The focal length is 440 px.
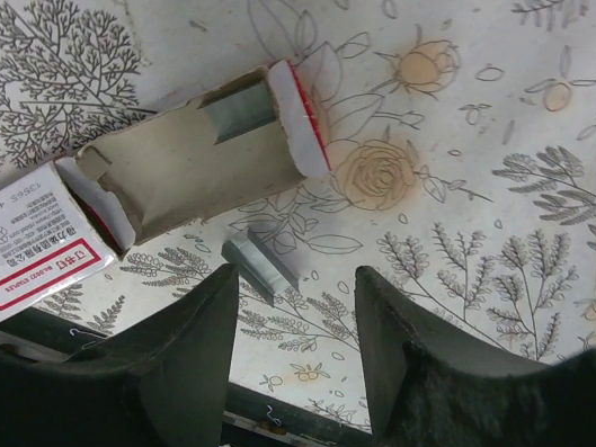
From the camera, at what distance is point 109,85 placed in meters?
0.138

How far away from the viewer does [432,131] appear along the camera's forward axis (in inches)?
5.89

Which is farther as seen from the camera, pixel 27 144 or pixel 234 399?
pixel 234 399

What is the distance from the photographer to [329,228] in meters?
0.165

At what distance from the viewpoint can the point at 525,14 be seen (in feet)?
0.438

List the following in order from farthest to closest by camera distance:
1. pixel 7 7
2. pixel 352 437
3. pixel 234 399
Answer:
pixel 352 437, pixel 234 399, pixel 7 7

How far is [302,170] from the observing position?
14.1cm

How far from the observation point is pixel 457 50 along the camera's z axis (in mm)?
138

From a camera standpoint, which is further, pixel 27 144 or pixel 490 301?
pixel 490 301

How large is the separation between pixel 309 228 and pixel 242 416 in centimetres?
12.1

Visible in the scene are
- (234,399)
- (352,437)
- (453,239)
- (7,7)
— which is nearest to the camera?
(7,7)

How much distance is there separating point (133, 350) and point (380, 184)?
0.105 metres

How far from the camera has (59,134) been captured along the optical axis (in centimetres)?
14.4

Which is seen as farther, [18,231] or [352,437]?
[352,437]

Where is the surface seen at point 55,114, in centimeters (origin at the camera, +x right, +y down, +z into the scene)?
(-7.8, -3.5, 14.1)

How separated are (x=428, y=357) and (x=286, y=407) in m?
0.169

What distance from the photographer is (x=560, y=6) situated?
0.133 meters

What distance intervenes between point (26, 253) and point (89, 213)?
0.079 feet

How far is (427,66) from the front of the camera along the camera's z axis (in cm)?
14.0

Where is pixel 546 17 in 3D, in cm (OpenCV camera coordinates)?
(7.7, -6.4, 13.4)

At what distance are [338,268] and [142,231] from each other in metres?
0.074

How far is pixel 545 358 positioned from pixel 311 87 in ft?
0.539

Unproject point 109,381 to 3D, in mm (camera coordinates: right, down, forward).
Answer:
(-22, 18, 50)
